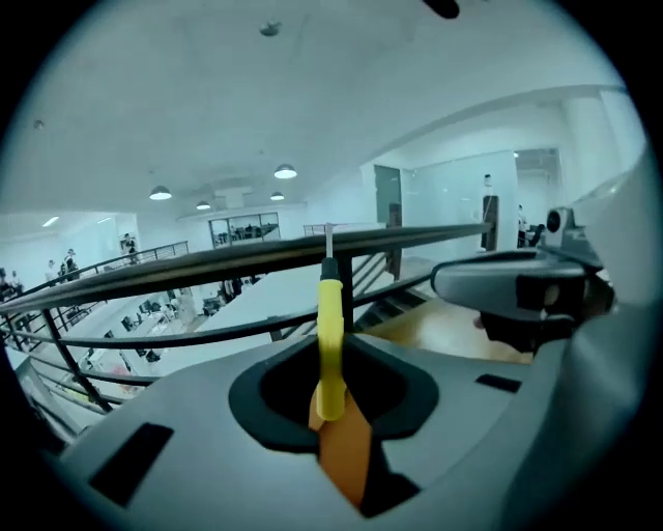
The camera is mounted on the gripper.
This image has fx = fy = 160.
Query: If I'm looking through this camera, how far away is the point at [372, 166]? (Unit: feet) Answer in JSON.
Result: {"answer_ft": 10}
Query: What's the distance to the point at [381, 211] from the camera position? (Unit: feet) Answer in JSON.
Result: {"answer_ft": 11}
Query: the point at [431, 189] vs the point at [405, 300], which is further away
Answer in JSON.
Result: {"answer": "point at [431, 189]"}
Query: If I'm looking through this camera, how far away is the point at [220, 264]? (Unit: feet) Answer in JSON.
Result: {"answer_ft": 1}
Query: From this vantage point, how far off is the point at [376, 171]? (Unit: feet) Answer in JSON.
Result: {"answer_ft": 10}
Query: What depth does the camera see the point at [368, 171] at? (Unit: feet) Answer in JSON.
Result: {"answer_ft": 10}
